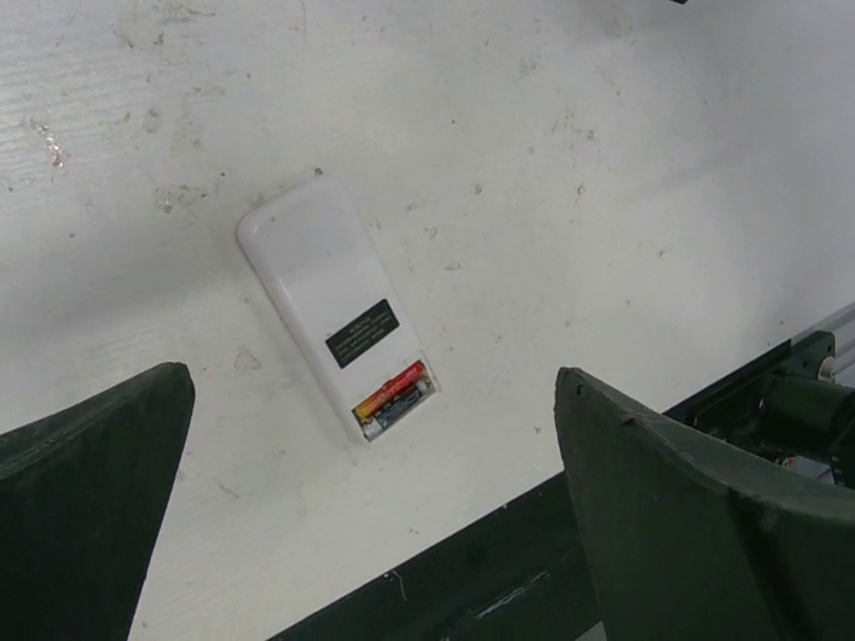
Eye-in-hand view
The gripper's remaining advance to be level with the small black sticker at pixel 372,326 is 0.100 metres.
